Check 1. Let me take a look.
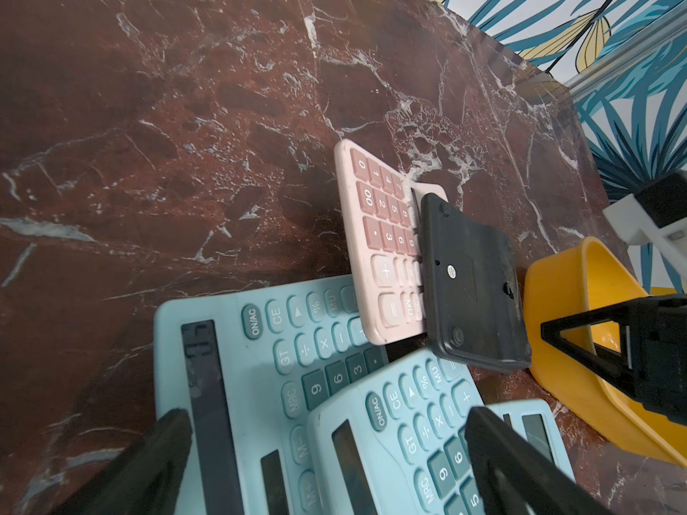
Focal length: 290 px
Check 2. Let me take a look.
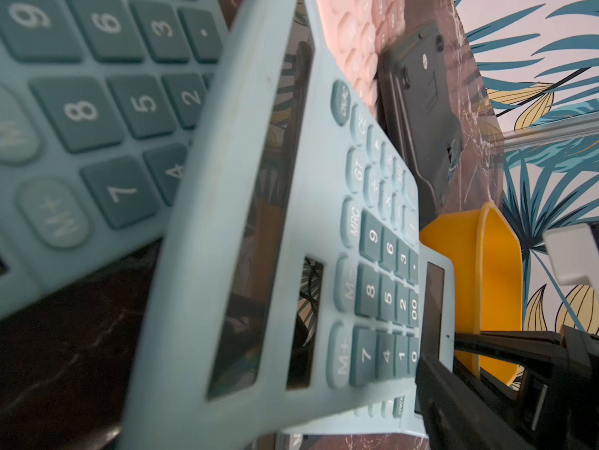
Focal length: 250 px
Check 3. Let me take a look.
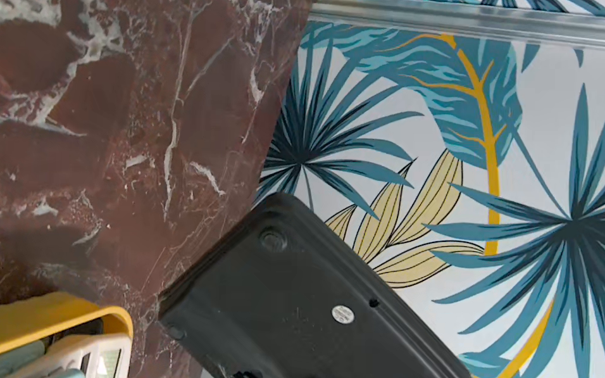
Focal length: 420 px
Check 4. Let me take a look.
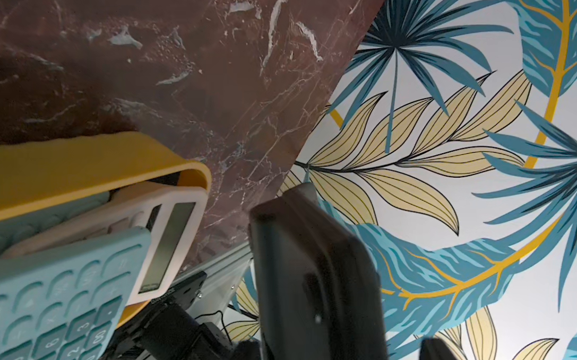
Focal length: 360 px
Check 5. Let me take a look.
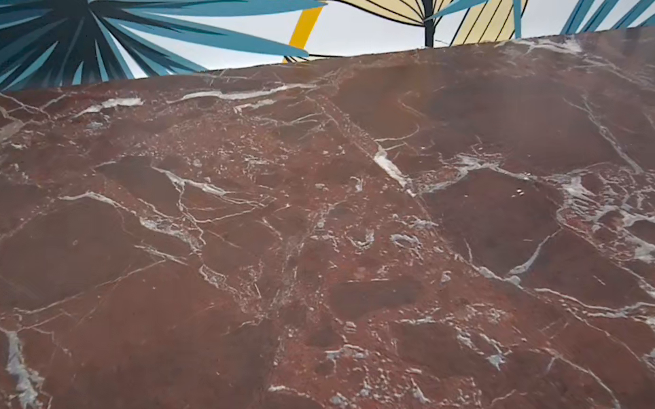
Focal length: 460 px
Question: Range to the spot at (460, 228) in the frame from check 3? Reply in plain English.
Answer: 739mm or so.

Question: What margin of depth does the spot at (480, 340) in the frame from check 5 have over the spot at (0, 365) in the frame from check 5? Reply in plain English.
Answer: I'd say 77mm.

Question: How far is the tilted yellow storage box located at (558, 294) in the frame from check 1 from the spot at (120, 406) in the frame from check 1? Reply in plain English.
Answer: Estimated: 359mm.

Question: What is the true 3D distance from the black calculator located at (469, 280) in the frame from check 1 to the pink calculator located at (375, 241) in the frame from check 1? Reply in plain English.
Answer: Somewhere around 97mm.

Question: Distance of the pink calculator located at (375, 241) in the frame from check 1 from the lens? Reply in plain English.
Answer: That's 172mm.

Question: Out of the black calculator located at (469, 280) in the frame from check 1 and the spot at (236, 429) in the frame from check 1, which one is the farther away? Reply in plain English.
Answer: Looks like the black calculator located at (469, 280) in the frame from check 1.

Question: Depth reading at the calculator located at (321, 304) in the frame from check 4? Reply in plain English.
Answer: Somewhere near 86mm.

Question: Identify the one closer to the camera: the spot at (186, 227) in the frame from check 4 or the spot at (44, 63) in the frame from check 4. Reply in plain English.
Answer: The spot at (44, 63) in the frame from check 4 is closer.

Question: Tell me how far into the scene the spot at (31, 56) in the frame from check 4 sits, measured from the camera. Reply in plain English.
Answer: It's 217mm away.

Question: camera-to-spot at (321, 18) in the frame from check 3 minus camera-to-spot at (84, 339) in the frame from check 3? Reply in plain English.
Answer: About 531mm further away.

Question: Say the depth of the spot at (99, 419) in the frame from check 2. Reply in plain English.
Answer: Roughly 93mm.

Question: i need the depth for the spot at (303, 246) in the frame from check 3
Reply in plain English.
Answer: Around 180mm.

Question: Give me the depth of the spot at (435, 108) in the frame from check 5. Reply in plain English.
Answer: It's about 421mm away.

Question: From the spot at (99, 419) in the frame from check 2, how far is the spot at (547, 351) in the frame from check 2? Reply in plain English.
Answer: Somewhere around 229mm.

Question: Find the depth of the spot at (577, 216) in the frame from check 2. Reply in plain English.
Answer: Close to 533mm.

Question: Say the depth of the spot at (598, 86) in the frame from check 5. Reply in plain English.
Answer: It's roughly 495mm from the lens.

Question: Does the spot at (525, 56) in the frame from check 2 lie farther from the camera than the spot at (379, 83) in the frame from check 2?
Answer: Yes.

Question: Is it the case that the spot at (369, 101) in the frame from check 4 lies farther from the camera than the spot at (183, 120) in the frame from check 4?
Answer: Yes.

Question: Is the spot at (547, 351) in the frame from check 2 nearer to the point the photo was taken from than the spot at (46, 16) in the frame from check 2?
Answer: No.

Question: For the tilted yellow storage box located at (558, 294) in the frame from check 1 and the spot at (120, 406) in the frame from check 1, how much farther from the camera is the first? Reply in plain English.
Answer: 160mm farther.

